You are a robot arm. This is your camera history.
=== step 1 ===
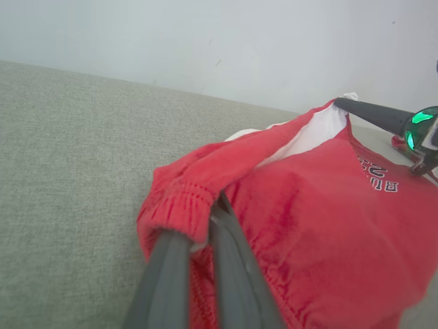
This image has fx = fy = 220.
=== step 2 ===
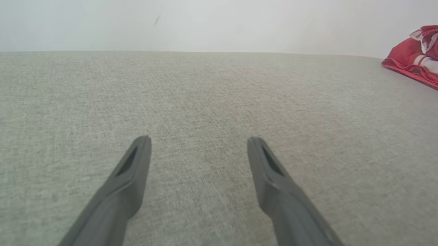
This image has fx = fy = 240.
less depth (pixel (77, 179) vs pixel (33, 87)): pixel (77, 179)
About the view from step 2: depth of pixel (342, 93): 26.1 centimeters
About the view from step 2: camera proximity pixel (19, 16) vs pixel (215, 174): pixel (215, 174)
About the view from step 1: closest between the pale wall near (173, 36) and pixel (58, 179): pixel (58, 179)
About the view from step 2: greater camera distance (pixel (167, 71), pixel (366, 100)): pixel (366, 100)
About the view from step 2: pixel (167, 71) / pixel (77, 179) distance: 13.9 centimeters
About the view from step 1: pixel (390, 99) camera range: 74.1 centimeters
